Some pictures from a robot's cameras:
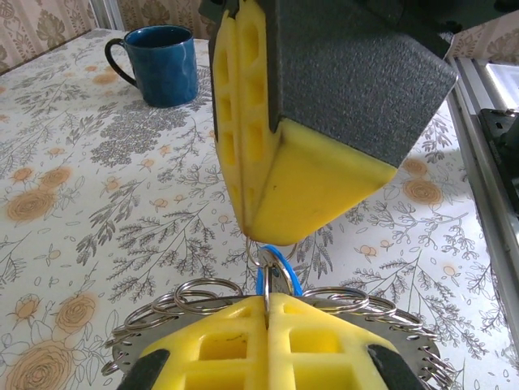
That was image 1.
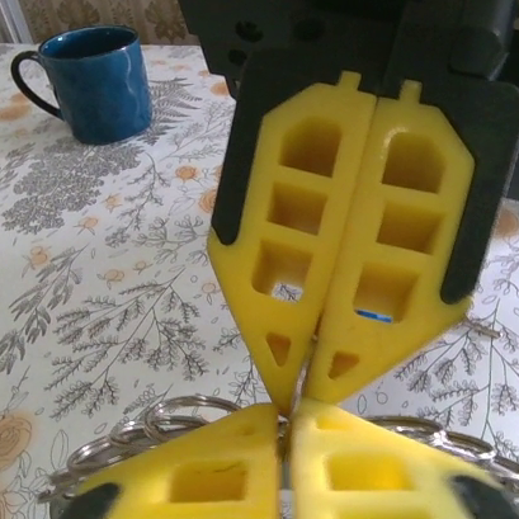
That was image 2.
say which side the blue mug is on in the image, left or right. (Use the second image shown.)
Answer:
Left
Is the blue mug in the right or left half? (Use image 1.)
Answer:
Left
